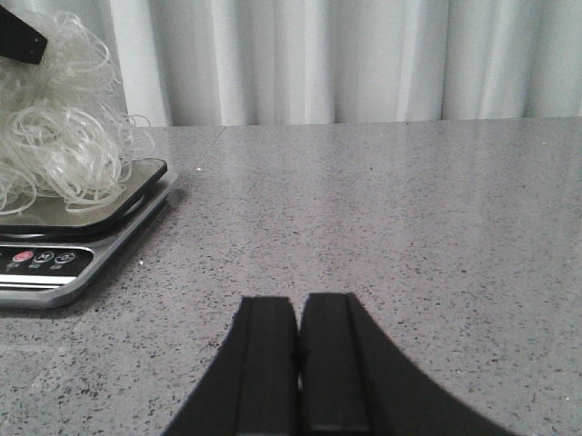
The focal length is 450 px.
Work out how far the scale at 55,260 is from the vermicelli at 59,136. Report lengths in centimetres.
10.5cm.

How far is the scale at 55,260 from me, looking through this camera? Report lengths in centimetres.
29.1cm.

Are the camera and pixel 227,306 more than 10cm apart?
Yes.

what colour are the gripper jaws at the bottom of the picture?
black

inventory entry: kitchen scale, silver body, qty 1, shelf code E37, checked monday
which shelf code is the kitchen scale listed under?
E37

how far past pixel 413,342 is pixel 53,107, depth-wise
Report lengths in centimetres.
10.8cm.

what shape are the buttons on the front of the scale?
they're small and round.

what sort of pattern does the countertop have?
fine speckles all over

